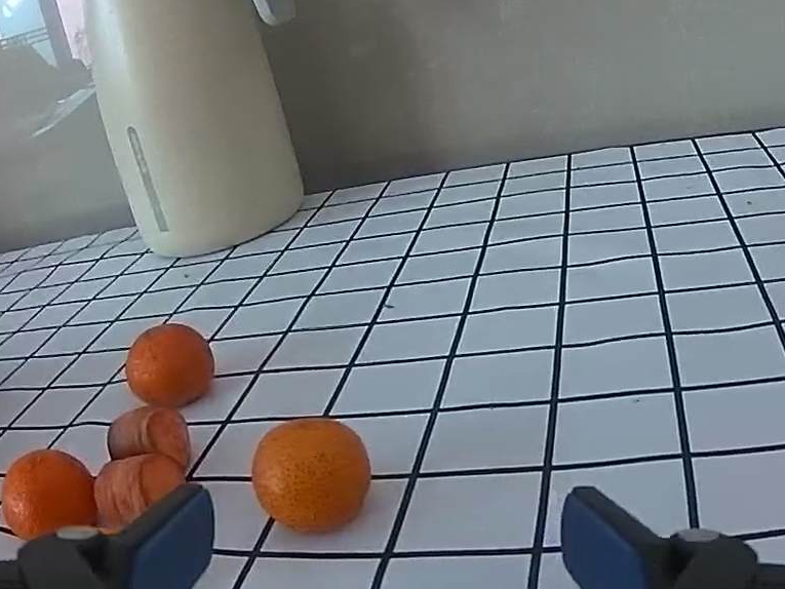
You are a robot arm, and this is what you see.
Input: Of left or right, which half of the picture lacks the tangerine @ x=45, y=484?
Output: Right.
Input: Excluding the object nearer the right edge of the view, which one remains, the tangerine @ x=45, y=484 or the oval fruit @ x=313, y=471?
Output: The tangerine.
